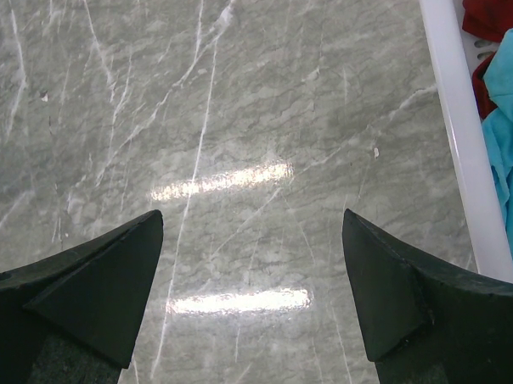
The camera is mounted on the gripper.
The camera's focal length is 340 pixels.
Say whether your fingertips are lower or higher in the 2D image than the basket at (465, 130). lower
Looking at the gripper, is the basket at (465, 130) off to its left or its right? right
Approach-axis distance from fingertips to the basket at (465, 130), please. roughly 0.035 metres
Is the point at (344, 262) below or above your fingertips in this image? below
